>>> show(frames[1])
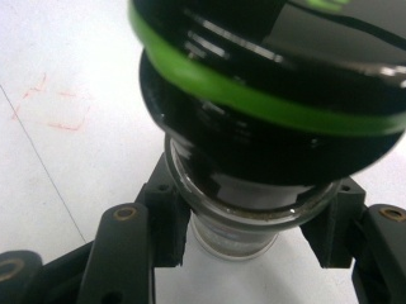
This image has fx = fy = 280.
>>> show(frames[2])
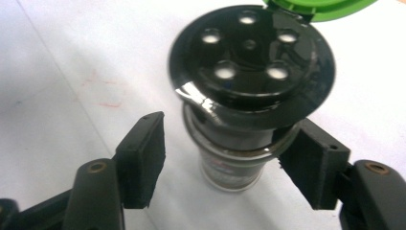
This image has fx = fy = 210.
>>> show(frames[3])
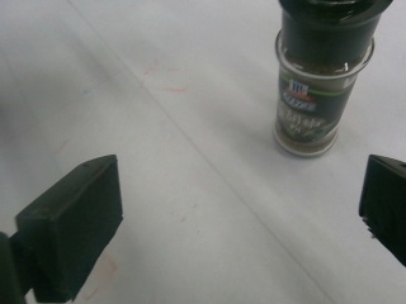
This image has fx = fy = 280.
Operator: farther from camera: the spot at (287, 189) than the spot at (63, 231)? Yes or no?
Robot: yes
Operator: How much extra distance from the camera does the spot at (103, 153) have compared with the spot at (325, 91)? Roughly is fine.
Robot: 3 inches
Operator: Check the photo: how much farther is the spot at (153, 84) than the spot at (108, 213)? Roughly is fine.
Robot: 6 inches
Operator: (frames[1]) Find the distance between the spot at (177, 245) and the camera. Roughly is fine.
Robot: 3 inches
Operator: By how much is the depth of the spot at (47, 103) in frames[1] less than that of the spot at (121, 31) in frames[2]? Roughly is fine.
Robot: 2 inches
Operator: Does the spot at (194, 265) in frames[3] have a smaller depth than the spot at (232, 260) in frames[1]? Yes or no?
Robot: no
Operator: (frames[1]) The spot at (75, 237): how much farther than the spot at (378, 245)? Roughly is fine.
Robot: 3 inches
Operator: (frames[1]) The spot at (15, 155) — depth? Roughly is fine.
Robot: 6 inches
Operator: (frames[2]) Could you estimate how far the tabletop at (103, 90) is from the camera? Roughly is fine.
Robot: 7 inches
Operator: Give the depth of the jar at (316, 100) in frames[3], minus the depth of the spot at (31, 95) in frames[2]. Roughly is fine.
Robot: -2 inches
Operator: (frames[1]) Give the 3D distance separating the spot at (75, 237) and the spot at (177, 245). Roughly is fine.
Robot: 3 inches
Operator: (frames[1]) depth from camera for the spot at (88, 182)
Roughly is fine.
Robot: 6 inches
